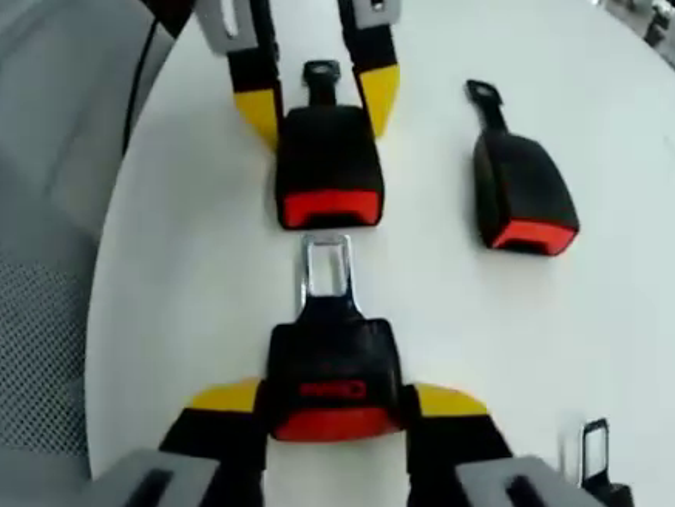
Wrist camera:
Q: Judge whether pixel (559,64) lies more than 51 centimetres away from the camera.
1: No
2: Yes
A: 1
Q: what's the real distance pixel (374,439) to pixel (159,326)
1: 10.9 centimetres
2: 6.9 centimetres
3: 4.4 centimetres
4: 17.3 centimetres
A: 1
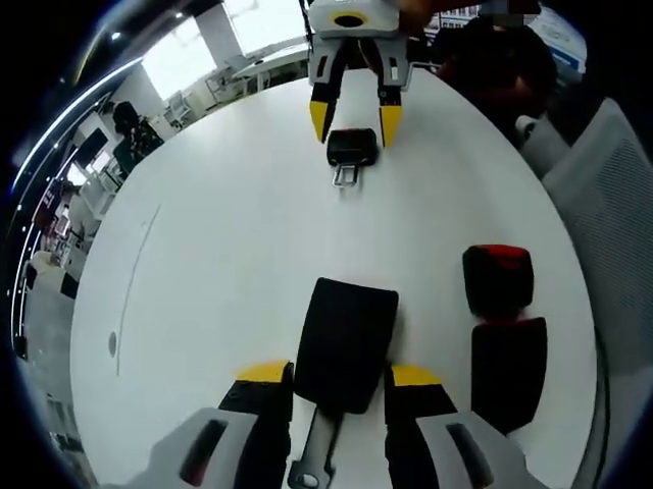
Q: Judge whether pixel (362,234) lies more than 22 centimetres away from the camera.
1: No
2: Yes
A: 1
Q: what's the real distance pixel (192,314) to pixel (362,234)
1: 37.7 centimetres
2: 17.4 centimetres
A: 2
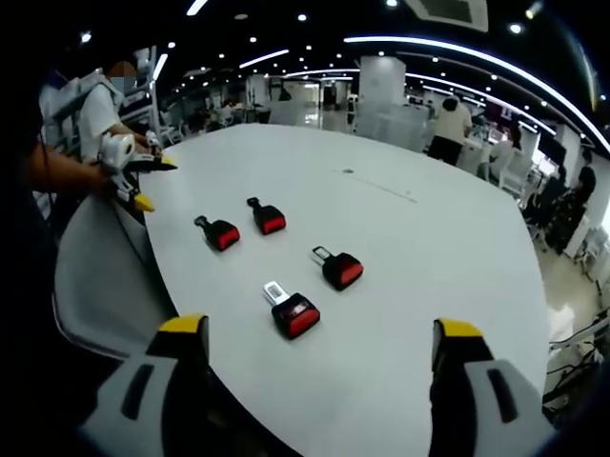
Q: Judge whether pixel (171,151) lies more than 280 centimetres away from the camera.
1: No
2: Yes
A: 1
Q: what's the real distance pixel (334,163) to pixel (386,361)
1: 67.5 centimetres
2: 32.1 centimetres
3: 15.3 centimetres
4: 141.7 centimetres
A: 1
